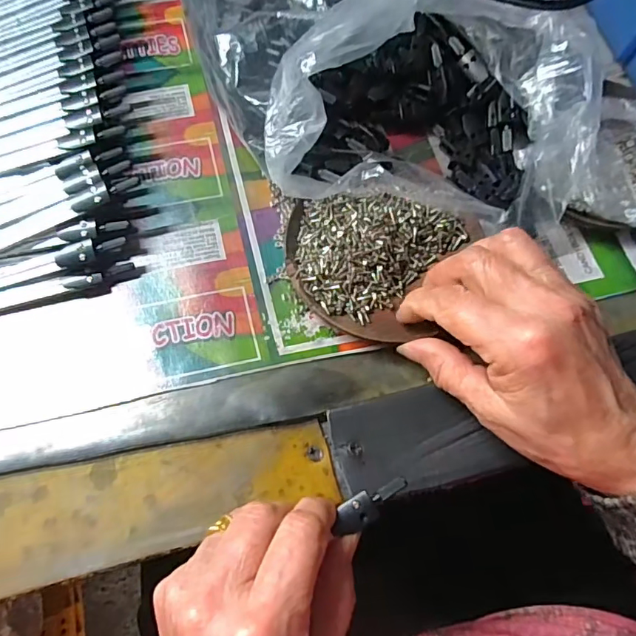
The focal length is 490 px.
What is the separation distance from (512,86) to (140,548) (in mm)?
349

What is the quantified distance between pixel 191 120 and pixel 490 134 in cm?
20.1

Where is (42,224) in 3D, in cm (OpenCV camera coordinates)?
(-15.9, -5.4, 26.7)

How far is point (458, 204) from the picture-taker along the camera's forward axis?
305 mm

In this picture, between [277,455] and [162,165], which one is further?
[162,165]

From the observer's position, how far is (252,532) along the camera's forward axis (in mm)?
197

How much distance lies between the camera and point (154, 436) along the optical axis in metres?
0.251

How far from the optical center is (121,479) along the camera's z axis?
0.797 ft

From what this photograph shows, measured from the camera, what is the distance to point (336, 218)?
0.958ft

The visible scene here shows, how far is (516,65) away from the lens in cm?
32.5

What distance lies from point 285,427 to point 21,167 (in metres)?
0.220

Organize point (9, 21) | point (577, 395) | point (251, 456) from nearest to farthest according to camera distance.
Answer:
1. point (577, 395)
2. point (251, 456)
3. point (9, 21)

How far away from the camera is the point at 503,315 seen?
22.0 centimetres

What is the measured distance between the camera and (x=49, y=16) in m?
0.312

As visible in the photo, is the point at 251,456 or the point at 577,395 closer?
the point at 577,395

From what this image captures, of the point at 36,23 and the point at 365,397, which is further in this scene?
the point at 36,23

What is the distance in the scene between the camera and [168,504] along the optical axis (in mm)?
243

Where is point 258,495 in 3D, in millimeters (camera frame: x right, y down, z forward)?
(-32, 92, 250)

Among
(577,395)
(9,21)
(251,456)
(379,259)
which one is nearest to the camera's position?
(577,395)

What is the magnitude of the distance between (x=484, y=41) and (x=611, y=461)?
0.263m

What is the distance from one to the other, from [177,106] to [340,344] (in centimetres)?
20.3

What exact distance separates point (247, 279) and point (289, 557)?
6.34 inches

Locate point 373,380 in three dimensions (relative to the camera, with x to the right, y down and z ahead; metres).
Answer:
(0.029, 0.036, 0.280)
